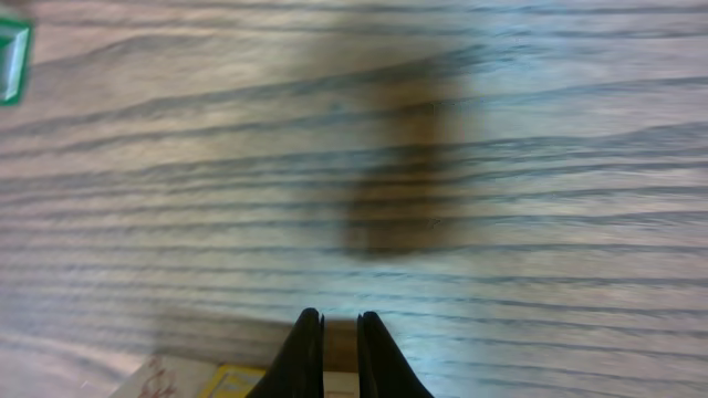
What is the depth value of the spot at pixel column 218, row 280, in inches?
5.0 inches
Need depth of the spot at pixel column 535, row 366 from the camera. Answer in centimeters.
11.4 centimeters
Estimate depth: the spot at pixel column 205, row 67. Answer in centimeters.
10.8 centimeters
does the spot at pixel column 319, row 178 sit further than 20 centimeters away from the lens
No
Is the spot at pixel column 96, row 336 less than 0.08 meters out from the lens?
No
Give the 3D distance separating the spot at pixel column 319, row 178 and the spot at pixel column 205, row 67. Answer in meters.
0.048 meters
